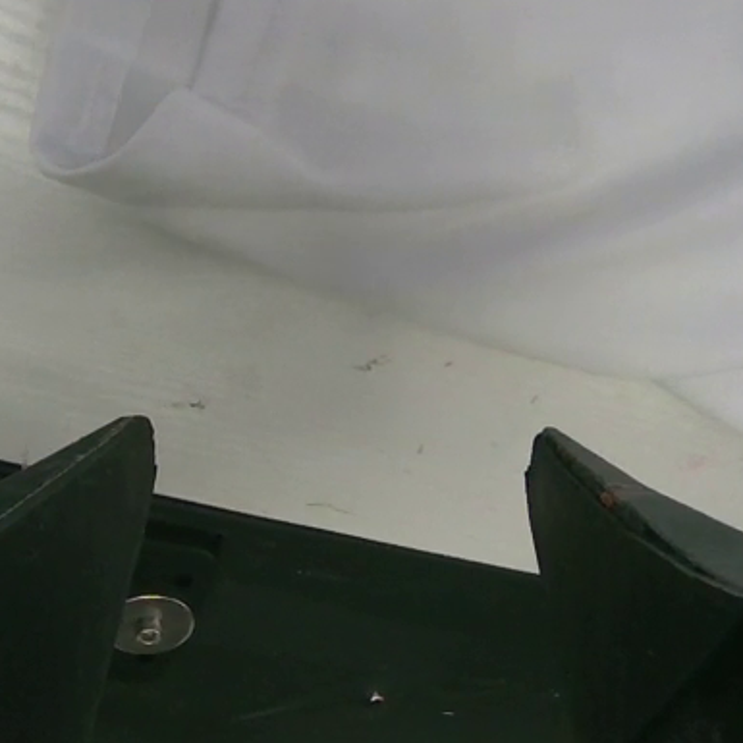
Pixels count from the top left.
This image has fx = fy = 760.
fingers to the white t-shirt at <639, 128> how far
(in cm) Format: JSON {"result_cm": 12.0}
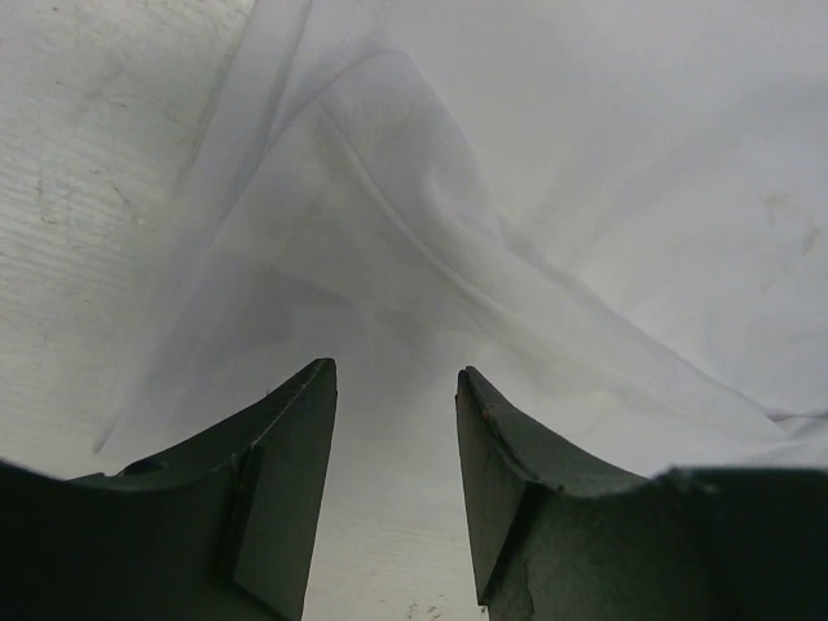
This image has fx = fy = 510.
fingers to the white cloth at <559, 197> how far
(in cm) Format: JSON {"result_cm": 8.6}
